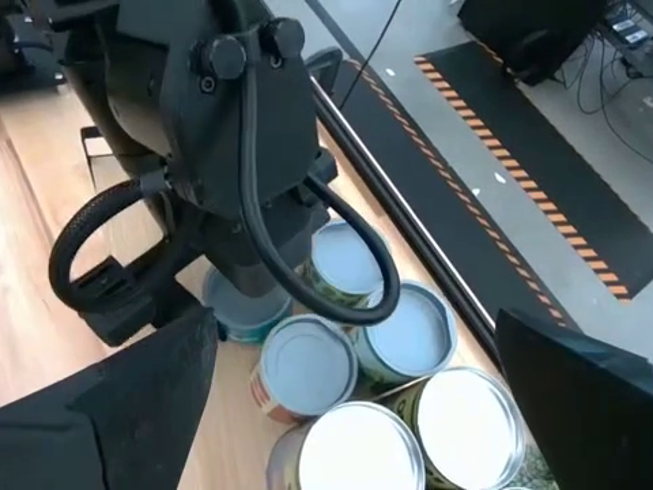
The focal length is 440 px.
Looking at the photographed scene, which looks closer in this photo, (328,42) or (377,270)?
(377,270)

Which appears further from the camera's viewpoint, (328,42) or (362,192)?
(328,42)

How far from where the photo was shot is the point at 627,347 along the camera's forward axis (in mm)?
1707

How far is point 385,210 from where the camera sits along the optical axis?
619 millimetres

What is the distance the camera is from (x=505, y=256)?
1752 millimetres

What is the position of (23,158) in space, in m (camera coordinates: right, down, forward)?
(-0.353, -0.101, 0.508)

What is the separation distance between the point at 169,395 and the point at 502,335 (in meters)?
0.08

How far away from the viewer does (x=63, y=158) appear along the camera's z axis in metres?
0.52

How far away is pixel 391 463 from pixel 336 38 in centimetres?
219.6

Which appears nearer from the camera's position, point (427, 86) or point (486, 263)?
point (486, 263)

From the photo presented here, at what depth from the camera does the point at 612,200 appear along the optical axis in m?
2.10

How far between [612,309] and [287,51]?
202.7cm

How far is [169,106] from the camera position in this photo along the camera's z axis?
5.67 inches

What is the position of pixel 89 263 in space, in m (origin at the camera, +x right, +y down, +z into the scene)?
(-0.256, 0.020, 0.471)

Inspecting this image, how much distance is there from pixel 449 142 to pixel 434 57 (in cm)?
57.2

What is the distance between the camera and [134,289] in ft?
0.78

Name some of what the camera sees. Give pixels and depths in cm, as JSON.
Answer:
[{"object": "shelf board", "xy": [230, 422], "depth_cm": 42.3}]

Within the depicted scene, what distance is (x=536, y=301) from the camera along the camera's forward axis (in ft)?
5.54
